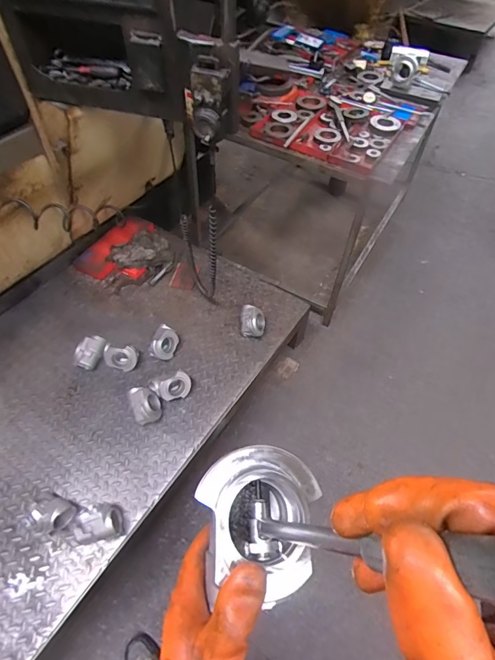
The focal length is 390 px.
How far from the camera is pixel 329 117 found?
4.670 feet

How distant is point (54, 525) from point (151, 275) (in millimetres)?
971

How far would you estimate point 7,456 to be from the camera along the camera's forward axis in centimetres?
141.4

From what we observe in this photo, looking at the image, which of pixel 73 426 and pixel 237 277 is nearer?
pixel 73 426

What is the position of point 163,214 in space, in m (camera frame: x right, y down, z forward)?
(-0.361, -0.500, 1.697)

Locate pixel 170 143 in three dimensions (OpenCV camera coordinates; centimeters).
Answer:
(-29.2, -71.2, 149.3)

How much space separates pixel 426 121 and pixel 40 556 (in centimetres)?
202.2

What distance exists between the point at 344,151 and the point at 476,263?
161.4 cm

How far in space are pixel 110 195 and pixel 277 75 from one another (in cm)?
80.8

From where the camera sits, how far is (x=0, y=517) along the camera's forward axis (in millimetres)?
1251

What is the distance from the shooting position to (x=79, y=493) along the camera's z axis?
4.291 ft

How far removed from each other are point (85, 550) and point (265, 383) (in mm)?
888

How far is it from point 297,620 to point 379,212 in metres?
1.97

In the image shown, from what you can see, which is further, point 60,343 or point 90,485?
point 60,343

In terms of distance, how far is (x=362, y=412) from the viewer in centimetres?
174.3

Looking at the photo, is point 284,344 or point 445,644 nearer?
point 445,644

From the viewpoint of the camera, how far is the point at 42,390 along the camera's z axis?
1426mm

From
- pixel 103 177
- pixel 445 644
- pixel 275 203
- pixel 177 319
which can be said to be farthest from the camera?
pixel 275 203

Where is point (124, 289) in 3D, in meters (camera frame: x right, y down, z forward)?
(-0.517, -0.171, 1.669)

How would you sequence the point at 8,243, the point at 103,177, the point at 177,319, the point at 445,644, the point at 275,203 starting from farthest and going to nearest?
the point at 275,203
the point at 177,319
the point at 103,177
the point at 8,243
the point at 445,644

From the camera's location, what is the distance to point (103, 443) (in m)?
1.37

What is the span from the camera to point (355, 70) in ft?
5.72

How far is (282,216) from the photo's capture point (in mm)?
2120
